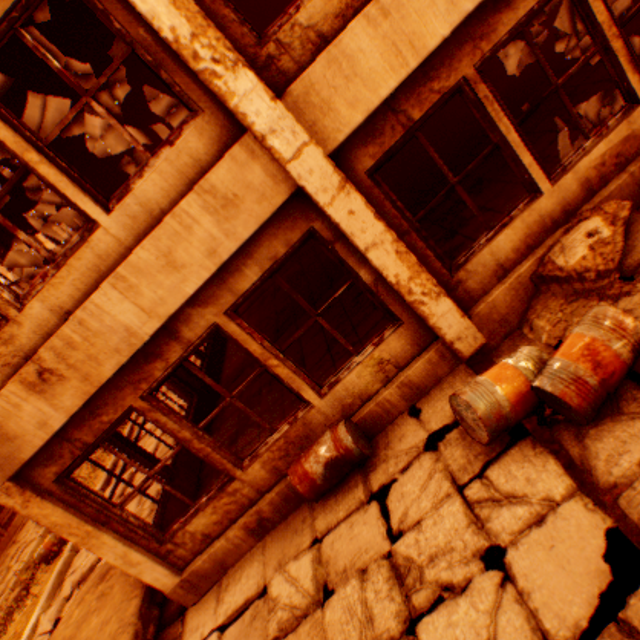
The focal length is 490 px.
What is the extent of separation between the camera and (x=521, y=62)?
1208cm

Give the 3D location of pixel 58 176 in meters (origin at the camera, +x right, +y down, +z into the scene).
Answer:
(-2.42, -1.32, 4.96)

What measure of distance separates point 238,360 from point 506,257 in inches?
315

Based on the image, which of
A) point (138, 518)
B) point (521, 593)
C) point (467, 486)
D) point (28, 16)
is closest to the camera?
point (521, 593)

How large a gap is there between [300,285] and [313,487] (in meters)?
7.89

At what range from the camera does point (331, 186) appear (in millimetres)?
5013

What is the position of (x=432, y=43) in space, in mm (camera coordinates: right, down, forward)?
(1096, -2616, 4770)

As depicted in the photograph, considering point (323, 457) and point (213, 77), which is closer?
point (213, 77)

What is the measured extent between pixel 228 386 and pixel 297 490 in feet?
17.5

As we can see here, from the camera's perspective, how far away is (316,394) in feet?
19.5

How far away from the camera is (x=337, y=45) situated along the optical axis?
4708 mm

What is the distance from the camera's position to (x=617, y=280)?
4.77 metres

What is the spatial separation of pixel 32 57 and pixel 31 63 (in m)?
0.12

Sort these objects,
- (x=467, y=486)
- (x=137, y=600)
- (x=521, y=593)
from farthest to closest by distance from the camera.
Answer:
(x=137, y=600)
(x=467, y=486)
(x=521, y=593)

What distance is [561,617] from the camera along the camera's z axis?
2.95 m

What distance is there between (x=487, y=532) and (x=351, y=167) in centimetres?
372

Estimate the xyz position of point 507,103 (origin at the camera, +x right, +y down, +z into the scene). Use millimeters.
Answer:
(4159, -4723, 10742)

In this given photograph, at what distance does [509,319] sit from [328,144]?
114 inches

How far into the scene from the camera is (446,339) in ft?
18.6

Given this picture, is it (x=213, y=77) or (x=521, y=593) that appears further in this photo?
(x=213, y=77)

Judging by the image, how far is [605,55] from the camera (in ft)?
16.8

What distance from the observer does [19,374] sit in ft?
17.7

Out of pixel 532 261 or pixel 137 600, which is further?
pixel 137 600
